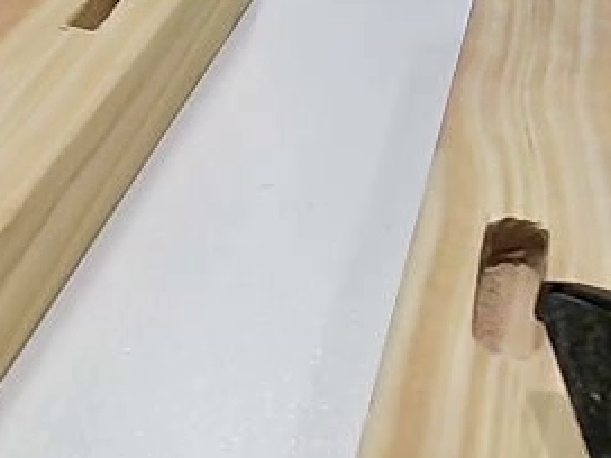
the loose slotted leg located at (515,335) depth ... 0.117 metres.
the point at (10,407) depth ... 0.135 metres.
the point at (351,241) depth ... 0.158 metres.
the point at (591,19) depth ... 0.172 metres.
the point at (540,165) depth ... 0.140 metres.
